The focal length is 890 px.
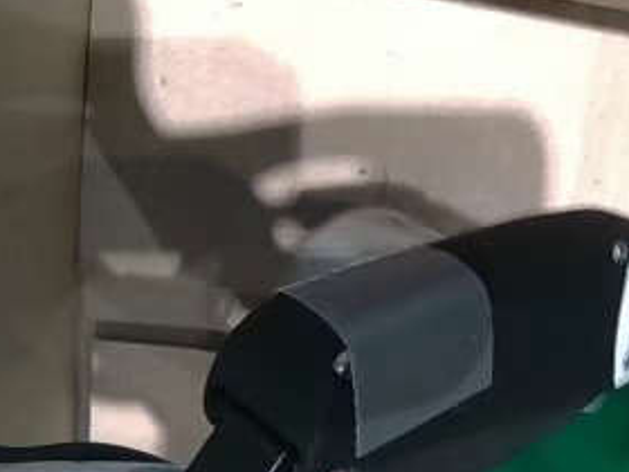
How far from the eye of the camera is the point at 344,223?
0.262 metres

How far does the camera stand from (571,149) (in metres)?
0.255

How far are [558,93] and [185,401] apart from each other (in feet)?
0.473

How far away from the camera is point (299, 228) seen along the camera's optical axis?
0.262m

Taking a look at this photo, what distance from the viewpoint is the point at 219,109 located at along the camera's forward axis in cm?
25.7

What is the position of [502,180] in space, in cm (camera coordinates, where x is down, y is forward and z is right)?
(-1.6, 25.8, 5.5)

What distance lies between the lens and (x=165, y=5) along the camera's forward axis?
25.2 centimetres

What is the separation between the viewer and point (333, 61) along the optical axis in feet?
0.831

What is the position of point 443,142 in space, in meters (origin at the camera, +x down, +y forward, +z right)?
(-0.027, 0.256, 0.037)

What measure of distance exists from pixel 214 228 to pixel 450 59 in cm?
8.2

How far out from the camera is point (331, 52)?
0.829ft

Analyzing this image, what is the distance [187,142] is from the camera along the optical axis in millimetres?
259

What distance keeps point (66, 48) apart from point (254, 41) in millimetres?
48

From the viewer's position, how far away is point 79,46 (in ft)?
0.813

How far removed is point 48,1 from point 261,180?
0.070 meters

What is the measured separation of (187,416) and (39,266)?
2.67 inches

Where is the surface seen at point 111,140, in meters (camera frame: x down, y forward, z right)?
(-0.025, 0.259, -0.054)
